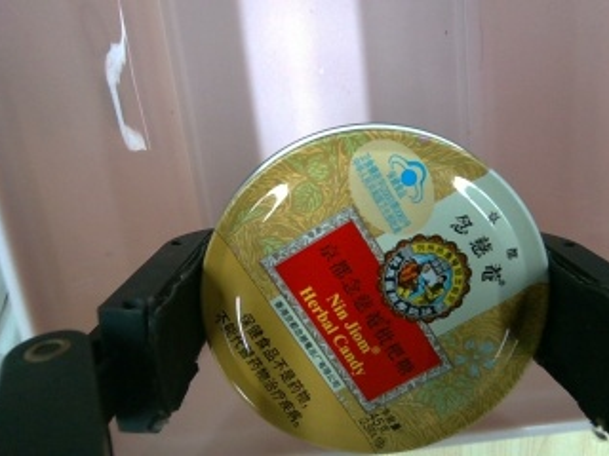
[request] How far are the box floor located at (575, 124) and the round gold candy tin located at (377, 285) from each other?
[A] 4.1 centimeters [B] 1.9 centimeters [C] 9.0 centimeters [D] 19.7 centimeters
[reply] D
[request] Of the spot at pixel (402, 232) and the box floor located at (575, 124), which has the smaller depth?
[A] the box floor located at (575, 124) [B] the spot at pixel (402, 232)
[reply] B
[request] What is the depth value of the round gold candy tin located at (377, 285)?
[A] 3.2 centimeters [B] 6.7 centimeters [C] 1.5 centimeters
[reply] B
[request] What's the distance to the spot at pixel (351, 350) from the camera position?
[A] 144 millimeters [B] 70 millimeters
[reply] B
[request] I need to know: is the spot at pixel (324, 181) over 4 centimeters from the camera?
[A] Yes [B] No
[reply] A
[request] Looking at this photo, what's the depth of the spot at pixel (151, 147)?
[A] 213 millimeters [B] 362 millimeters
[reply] A
